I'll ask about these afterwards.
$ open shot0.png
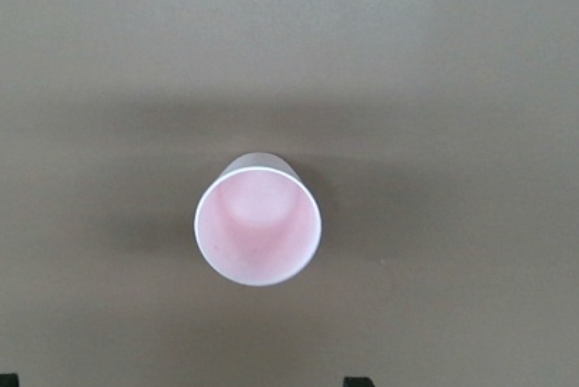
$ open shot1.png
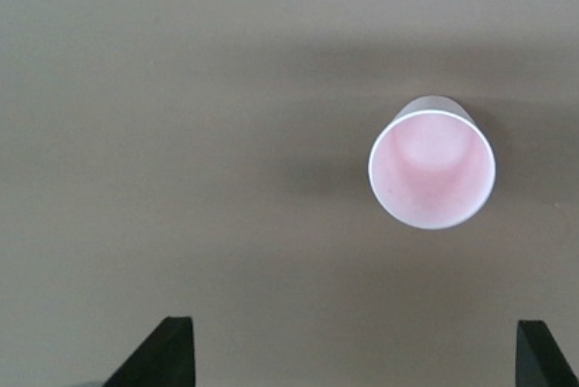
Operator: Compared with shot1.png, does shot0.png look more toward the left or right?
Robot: right
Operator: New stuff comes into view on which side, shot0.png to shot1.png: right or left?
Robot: left
